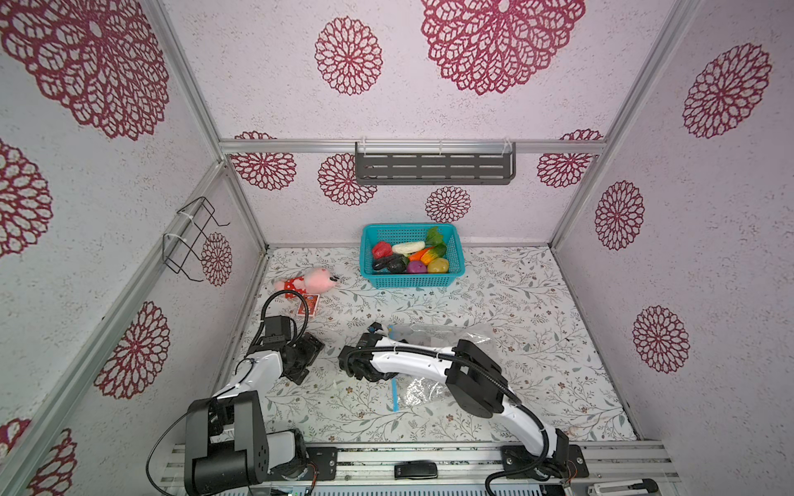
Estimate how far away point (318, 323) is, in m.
1.01
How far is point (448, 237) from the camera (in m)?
1.17
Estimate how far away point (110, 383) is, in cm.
60.7
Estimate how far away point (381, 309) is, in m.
1.05
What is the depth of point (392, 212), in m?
1.17
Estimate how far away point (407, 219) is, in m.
1.19
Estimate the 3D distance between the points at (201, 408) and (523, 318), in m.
0.91
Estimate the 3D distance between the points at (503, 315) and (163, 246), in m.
0.97
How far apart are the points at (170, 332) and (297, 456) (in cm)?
44.4
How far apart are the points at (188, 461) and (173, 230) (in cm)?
56.7
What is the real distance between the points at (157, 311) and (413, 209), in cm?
83.6
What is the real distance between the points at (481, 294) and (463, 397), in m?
0.60
